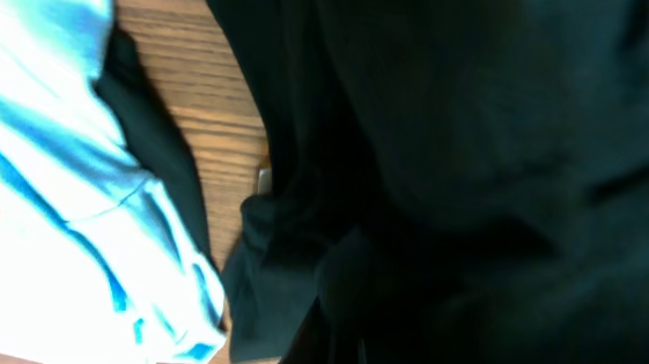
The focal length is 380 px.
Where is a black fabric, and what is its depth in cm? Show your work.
Location: (156, 142)
Edges: (134, 156), (179, 132)
Size in the image = sqrt((179 - 134)^2 + (156 - 132)^2) = 51 px
Physical size: about 2.3 cm
Depth = focal length * physical size / size in the image = 380 * 2.3 / 51 = 17.1 cm
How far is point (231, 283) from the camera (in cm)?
22.7
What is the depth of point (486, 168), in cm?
15.2
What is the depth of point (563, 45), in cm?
12.9
